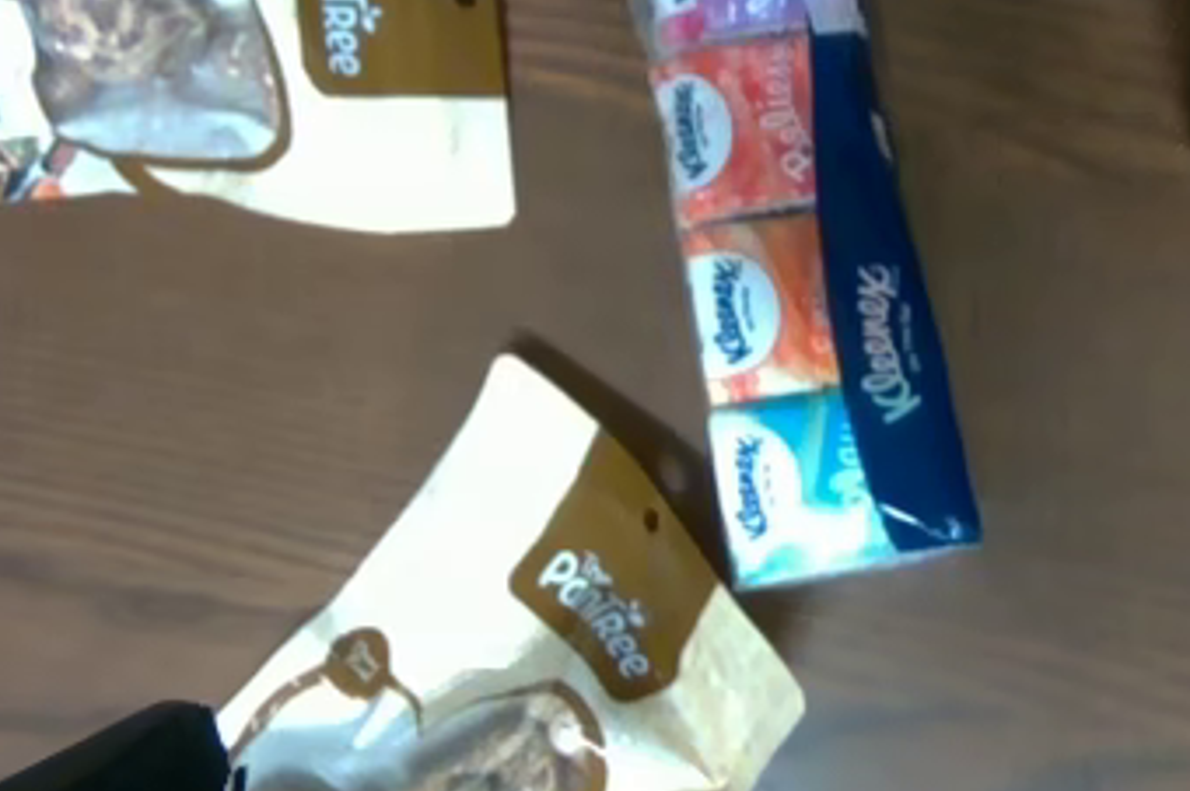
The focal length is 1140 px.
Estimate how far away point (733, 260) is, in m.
0.331
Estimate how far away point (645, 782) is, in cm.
33.1
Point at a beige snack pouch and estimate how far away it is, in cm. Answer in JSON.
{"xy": [243, 57], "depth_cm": 38.0}
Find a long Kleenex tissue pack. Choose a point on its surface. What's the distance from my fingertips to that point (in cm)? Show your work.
Where the fingertips would meet: at (755, 772), depth ≈ 9.5 cm
Long Kleenex tissue pack: at (841, 470), depth ≈ 32.3 cm
Forward = object depth − fingertip depth = 32.3 − 9.5 = 22.8 cm
Right of the fingertips ≈ 2.2 cm
Down from the fingertips ≈ -0.5 cm
Straight-line distance = √(forward² + right² + down²) = √(22.8² + 2.2² + (-0.5)²) = 22.9 cm
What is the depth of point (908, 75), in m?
0.403
